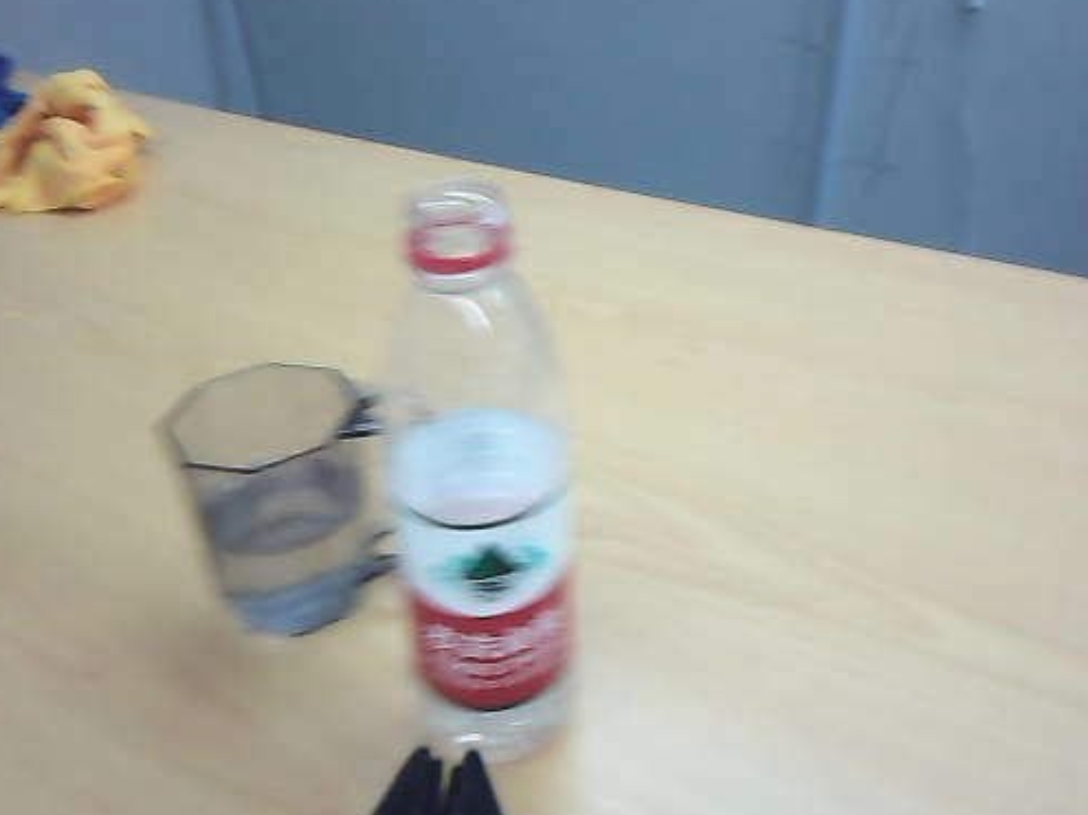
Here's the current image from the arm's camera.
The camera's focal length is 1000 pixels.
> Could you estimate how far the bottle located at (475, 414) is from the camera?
308 mm
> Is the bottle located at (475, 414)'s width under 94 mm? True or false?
true
